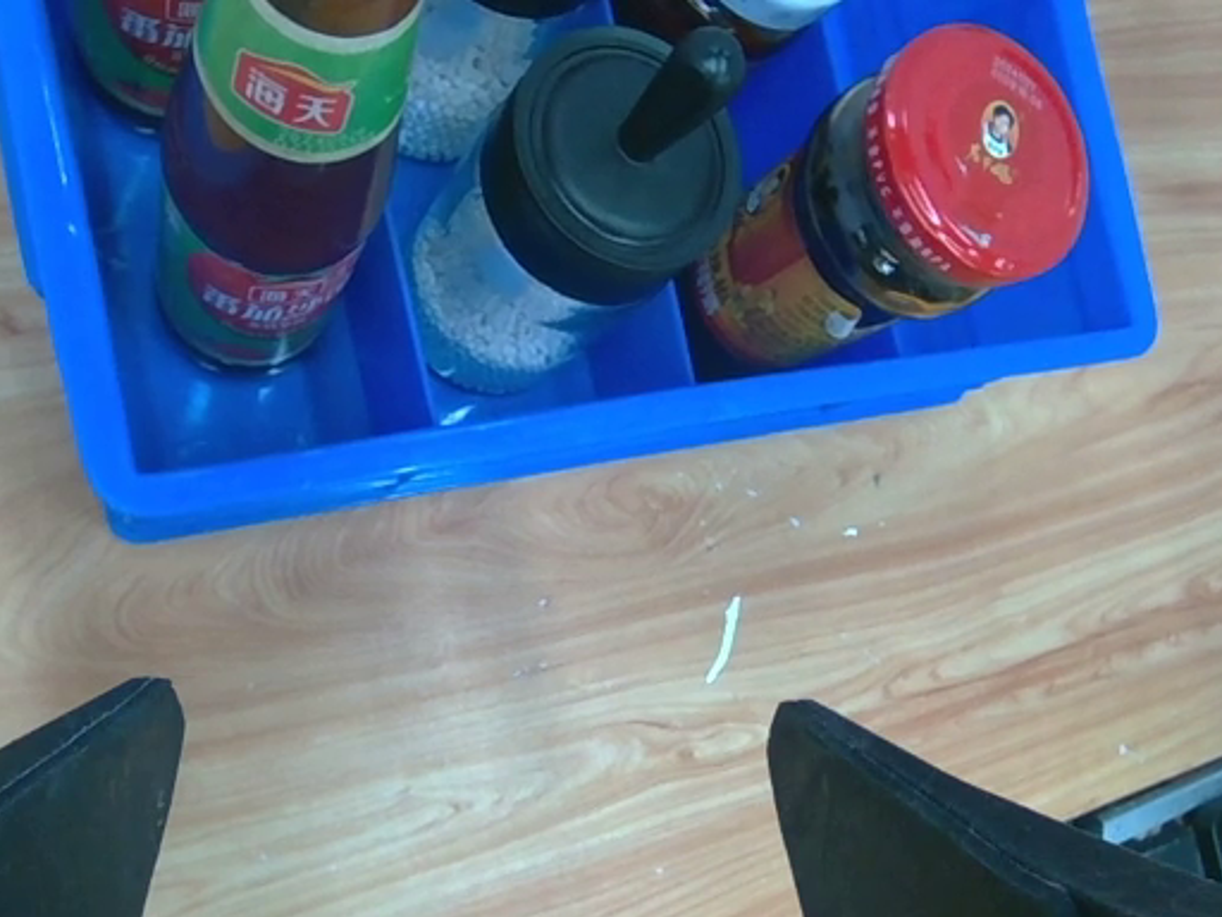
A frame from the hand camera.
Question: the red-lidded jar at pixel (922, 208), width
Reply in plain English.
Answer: The red-lidded jar at pixel (922, 208) measures 5.7 cm across.

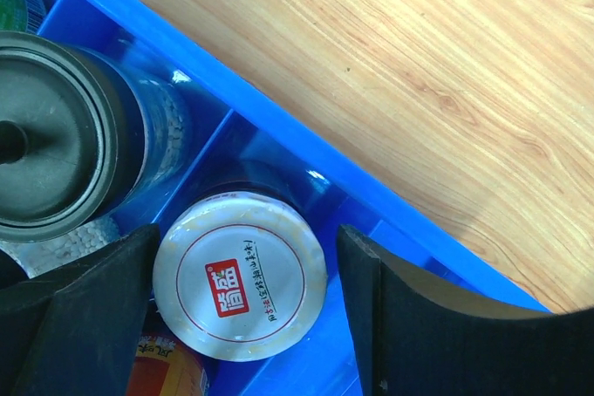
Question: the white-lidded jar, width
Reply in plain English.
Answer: The white-lidded jar measures 5.8 cm across.

